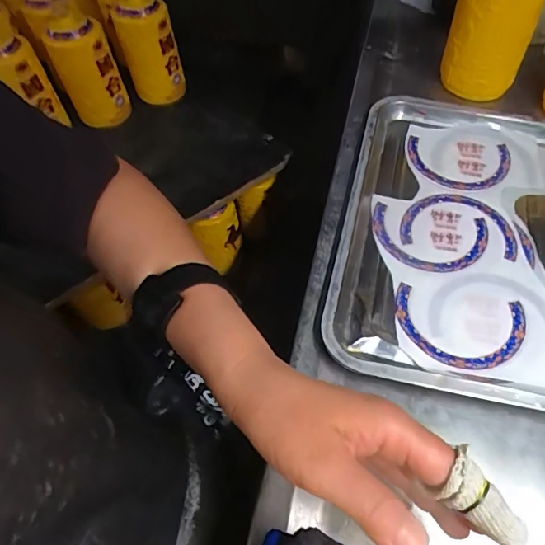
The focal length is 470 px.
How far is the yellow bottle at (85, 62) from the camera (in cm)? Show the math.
Edge pixels: (64, 13), (108, 129)
True size ≈ 20.2 cm
Apparent size = sqrt((108 - 64)^2 + (129 - 13)^2) = 124 px
Depth = focal length * true size / apparent size = 470 * 20.2 / 124 = 76.6 cm
